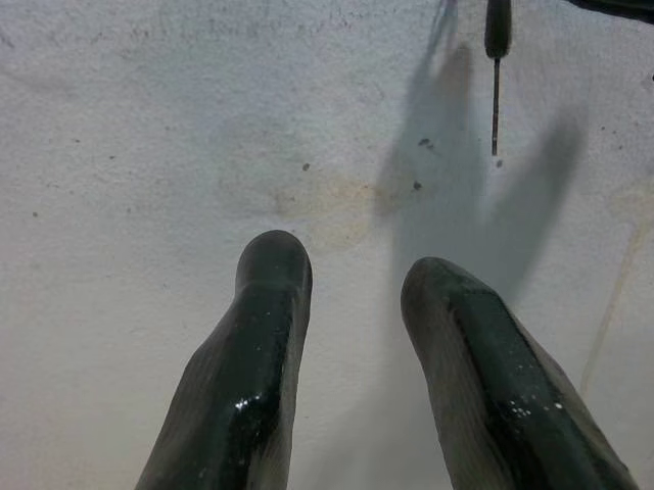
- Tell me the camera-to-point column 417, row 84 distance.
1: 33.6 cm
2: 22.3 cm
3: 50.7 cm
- 2
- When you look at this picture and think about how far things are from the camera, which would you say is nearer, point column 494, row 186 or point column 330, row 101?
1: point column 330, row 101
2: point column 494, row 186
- 1
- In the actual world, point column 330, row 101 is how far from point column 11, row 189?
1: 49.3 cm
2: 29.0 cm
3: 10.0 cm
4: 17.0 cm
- 4
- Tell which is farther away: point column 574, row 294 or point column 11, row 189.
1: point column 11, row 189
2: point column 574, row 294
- 2
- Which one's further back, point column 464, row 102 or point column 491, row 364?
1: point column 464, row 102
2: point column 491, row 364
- 1
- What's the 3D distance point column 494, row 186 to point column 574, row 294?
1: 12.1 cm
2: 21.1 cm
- 1
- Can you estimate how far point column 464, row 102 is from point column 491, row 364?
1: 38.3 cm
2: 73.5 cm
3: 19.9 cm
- 3
